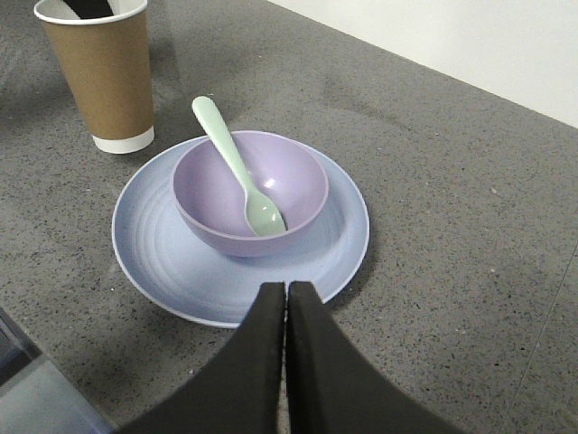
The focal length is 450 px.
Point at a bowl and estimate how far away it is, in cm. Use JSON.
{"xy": [285, 171], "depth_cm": 43.2}
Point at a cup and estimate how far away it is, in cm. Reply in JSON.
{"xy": [101, 51], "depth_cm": 35.5}
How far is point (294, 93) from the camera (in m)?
0.57
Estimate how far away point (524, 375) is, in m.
0.33
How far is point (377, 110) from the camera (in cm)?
56.2
